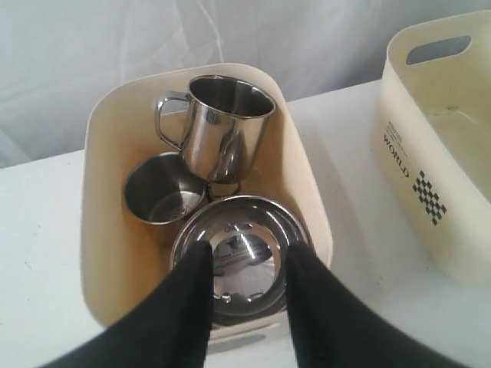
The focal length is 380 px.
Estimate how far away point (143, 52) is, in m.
0.484
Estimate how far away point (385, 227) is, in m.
0.420
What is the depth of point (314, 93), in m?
0.608
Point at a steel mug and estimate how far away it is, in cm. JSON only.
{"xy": [227, 139], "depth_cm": 33.4}
